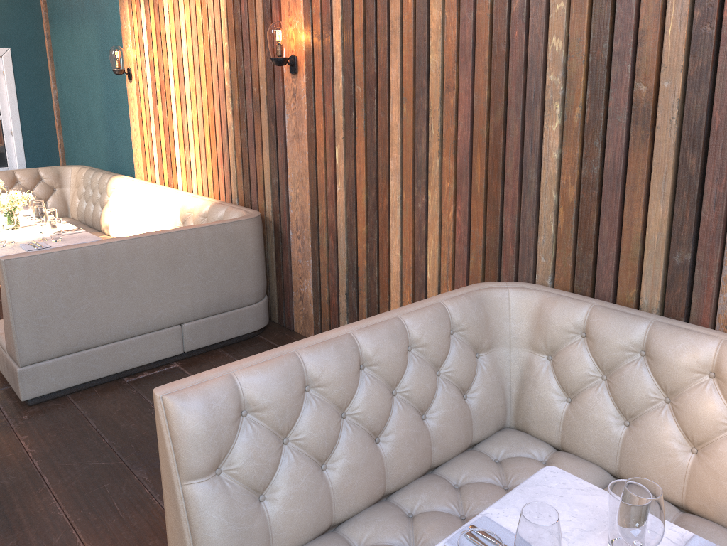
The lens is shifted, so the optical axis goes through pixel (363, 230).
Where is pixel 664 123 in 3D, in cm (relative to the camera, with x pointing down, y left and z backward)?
(-39, -111, -231)

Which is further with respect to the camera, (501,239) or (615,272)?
(501,239)

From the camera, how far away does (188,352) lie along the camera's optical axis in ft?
13.4

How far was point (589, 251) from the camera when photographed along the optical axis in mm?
2625

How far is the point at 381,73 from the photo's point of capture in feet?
11.2

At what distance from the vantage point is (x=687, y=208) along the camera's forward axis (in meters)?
2.30

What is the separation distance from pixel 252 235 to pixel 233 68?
49.6 inches

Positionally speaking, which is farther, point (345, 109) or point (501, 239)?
point (345, 109)

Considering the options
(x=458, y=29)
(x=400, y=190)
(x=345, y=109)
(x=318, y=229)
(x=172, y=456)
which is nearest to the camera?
(x=172, y=456)

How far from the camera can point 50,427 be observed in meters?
3.28

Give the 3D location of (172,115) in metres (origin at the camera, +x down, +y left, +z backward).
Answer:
(-1.00, 1.65, -5.44)

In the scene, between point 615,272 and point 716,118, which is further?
point 615,272

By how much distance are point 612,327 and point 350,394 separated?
3.39ft

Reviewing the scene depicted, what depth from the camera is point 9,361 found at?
3522 millimetres

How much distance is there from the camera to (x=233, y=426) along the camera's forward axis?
1.87m

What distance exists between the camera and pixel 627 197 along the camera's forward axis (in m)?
2.46

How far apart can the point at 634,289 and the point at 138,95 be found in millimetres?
4946

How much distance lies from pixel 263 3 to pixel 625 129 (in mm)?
2633

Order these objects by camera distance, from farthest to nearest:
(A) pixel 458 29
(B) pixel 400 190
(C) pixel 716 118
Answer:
(B) pixel 400 190, (A) pixel 458 29, (C) pixel 716 118

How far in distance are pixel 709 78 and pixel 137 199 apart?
4849 mm

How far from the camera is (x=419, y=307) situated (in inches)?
98.2

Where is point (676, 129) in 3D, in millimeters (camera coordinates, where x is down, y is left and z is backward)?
(-366, -1138, -2286)

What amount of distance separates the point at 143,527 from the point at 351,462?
3.37ft
